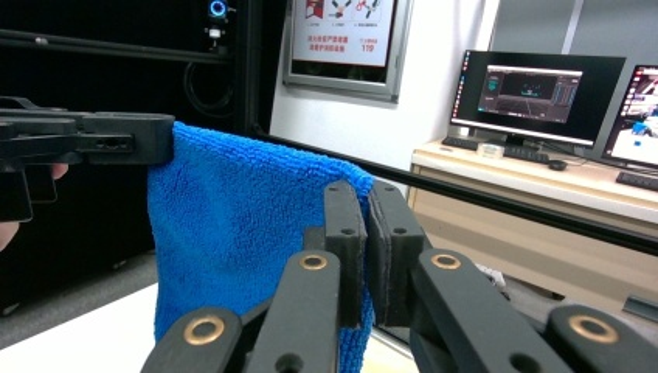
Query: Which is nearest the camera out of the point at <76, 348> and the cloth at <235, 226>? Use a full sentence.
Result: From the camera's viewpoint, the closer of the point at <76, 348> and the cloth at <235, 226> is the cloth at <235, 226>.
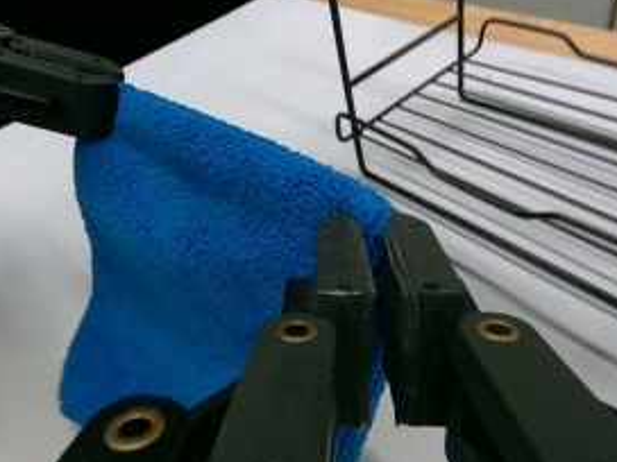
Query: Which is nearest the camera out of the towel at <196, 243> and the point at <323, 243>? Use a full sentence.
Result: From the camera's viewpoint, the closer of the towel at <196, 243> and the point at <323, 243> is the point at <323, 243>.
